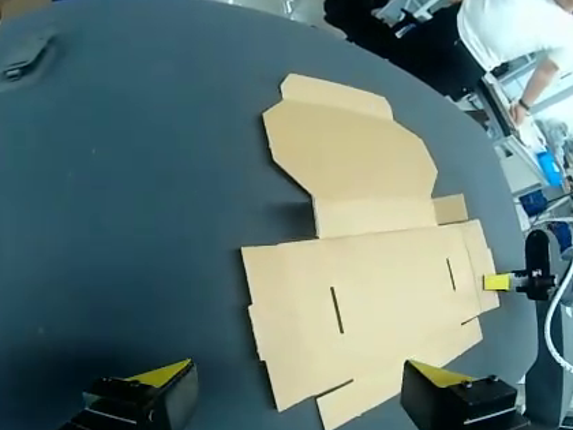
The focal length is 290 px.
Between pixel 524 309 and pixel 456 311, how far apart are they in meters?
0.356

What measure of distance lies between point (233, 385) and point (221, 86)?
298 millimetres

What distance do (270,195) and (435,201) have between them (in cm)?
26.8

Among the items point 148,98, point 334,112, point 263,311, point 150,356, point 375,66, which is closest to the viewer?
point 150,356

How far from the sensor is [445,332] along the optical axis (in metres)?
0.311

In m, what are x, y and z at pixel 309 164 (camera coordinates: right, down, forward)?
(0.024, -0.054, 0.304)

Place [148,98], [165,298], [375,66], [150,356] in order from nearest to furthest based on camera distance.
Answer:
[150,356], [165,298], [148,98], [375,66]

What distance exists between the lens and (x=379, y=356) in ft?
0.838

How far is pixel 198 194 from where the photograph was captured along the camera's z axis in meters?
0.239

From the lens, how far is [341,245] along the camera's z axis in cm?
28.2

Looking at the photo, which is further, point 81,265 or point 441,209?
point 441,209

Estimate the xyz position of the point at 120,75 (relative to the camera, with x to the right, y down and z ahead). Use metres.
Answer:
(-0.178, -0.160, 0.249)

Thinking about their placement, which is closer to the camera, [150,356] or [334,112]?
[150,356]

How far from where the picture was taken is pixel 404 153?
1.318 ft

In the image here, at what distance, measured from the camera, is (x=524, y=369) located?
16.14 inches

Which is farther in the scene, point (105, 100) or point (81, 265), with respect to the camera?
point (105, 100)

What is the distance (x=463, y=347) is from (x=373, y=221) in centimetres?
23.0

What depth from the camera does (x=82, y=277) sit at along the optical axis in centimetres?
17.2

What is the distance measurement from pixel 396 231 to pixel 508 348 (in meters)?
0.376

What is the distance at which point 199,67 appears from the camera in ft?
0.974

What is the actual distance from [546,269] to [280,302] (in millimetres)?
425

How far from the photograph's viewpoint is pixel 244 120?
0.292 metres

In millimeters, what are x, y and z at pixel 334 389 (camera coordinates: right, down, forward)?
(43, 156, 222)
